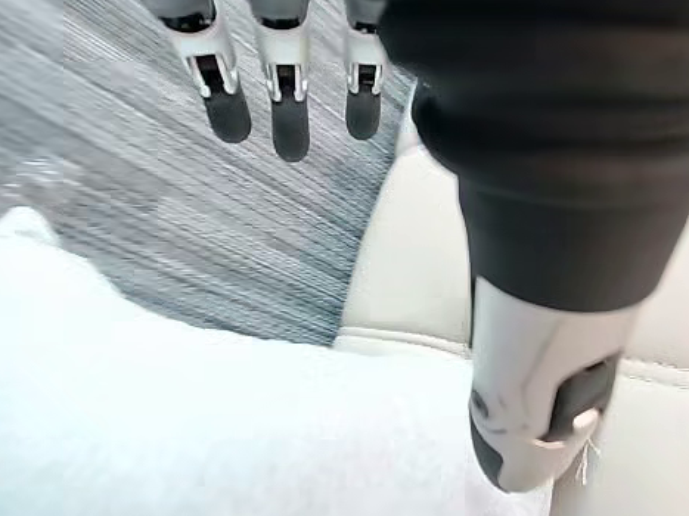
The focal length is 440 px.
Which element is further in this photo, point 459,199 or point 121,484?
point 121,484

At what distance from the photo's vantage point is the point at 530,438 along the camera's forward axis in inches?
3.36

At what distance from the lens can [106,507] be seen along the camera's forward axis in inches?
7.10

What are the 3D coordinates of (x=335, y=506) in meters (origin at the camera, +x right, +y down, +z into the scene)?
(-0.004, 0.108, 0.200)

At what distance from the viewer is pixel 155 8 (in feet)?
0.346

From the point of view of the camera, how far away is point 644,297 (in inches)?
2.55

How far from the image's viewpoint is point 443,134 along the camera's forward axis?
0.197ft

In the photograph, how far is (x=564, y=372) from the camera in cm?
7.2

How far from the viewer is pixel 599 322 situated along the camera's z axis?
6.5cm

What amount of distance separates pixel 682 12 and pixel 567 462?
85 millimetres

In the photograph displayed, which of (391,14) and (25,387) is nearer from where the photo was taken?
(391,14)

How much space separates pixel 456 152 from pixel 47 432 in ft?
0.707

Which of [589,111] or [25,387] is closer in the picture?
[589,111]

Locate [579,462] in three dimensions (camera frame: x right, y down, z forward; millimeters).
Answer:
(117, 102, 224)

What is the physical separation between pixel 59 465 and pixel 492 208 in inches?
8.11

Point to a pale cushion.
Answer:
[142,448]

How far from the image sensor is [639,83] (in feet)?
0.150

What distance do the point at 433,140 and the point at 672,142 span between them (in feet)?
0.094
